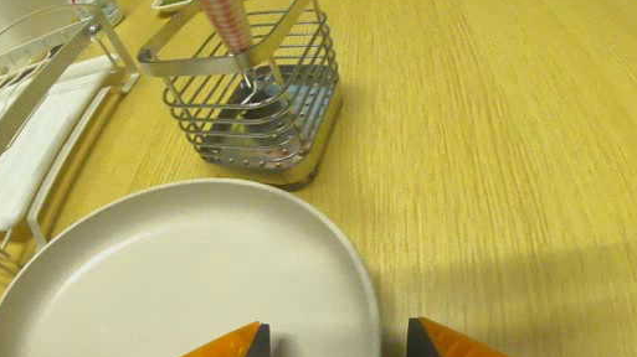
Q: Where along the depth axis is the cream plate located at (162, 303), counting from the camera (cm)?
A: 19.3
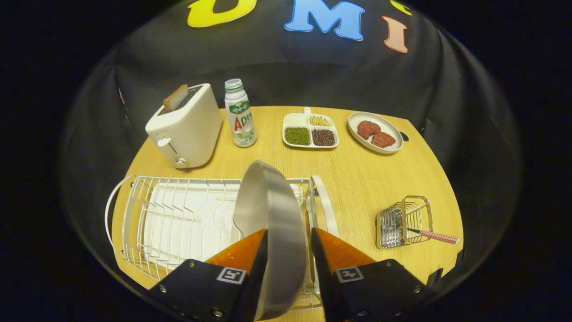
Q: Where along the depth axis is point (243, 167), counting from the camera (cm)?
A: 35.6
